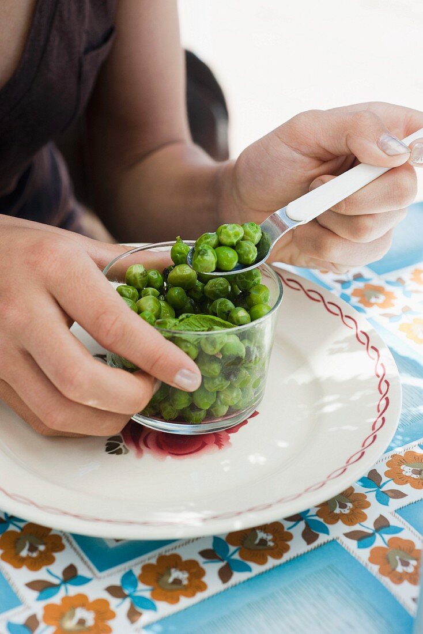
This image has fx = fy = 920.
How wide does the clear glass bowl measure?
79 mm
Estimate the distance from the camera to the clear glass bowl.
That's 410 mm.
